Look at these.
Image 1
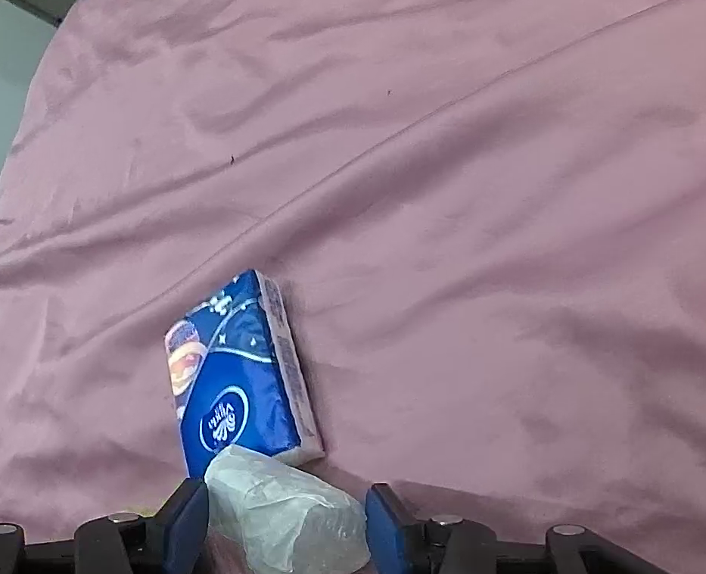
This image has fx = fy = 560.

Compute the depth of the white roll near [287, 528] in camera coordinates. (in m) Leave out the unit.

0.123

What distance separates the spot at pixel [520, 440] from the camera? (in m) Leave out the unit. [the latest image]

0.148

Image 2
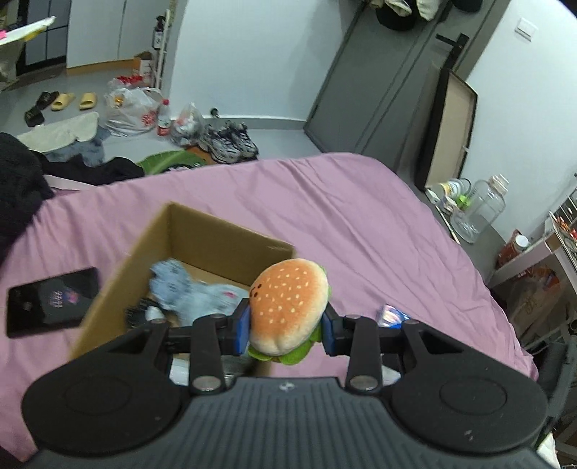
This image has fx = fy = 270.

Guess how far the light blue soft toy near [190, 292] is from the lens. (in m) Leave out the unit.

0.245

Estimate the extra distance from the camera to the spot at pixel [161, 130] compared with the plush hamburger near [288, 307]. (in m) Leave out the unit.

0.995

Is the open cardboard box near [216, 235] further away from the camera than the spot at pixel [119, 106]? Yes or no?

no

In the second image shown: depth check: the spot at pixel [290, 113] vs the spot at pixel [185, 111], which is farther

spot at pixel [290, 113]

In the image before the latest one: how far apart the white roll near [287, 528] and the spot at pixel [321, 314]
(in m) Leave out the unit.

0.091

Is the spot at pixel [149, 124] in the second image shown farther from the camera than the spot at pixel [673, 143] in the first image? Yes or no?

yes

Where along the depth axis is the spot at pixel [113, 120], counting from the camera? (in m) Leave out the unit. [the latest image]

1.012

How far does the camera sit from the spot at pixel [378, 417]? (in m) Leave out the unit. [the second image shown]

0.047

